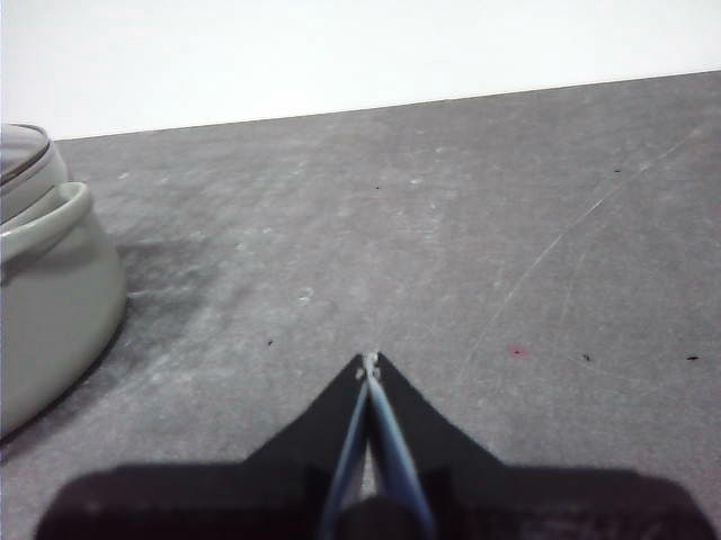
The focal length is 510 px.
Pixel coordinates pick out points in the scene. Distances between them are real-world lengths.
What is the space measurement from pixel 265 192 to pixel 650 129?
0.411 m

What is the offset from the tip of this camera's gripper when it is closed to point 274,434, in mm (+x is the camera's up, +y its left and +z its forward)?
(-64, 51, 141)

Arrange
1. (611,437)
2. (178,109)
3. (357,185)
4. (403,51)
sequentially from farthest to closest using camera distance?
(178,109) > (403,51) > (357,185) > (611,437)

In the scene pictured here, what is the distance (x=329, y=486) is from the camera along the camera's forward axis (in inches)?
2.89

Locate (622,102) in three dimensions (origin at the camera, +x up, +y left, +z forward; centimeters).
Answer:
(19.7, -30.1, 60.7)

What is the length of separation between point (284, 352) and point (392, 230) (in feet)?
0.530

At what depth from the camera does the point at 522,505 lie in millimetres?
52

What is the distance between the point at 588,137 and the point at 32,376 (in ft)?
1.734

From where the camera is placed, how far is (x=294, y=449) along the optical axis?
82mm

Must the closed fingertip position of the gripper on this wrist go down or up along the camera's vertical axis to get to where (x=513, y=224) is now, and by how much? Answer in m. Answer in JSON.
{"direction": "up", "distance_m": 0.062}

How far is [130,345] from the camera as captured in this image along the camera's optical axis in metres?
0.362

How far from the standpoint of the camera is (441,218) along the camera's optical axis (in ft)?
1.451

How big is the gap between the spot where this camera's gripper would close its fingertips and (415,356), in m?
0.177

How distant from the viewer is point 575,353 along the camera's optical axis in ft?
0.942

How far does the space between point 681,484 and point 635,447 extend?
2.3 centimetres

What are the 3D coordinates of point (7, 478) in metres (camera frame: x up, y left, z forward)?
(-0.116, 0.199, 0.277)

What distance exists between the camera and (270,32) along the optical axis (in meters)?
0.741

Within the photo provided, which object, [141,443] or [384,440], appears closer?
[384,440]

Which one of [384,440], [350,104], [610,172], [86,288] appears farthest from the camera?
[350,104]

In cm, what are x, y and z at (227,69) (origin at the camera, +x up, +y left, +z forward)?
(30.7, 21.9, 78.5)

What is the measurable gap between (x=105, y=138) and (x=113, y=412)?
2.328ft

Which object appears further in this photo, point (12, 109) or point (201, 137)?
point (12, 109)

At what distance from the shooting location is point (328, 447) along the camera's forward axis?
0.271ft

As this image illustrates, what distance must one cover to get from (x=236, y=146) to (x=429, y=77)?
0.295m

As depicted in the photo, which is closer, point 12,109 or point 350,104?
point 350,104

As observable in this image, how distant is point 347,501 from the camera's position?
96mm

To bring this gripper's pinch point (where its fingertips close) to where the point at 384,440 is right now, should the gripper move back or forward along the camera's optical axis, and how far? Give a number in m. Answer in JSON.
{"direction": "back", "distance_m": 0.035}
